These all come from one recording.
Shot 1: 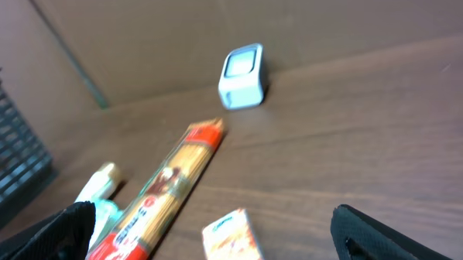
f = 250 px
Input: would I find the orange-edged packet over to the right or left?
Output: Left.
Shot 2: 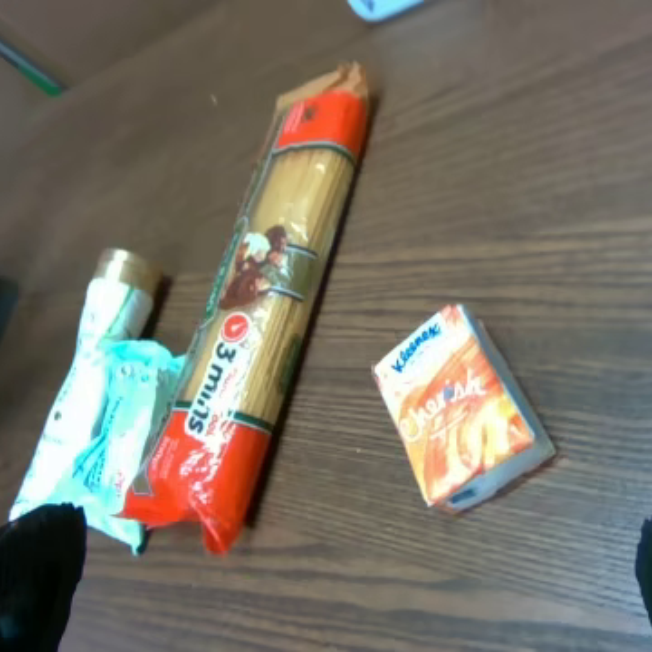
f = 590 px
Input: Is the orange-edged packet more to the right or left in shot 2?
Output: Right.
